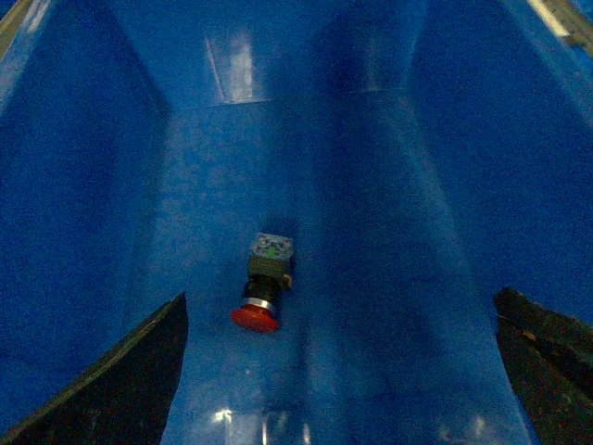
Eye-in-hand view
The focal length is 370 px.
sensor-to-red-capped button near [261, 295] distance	0.292m
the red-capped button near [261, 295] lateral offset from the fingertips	left: 0.041m
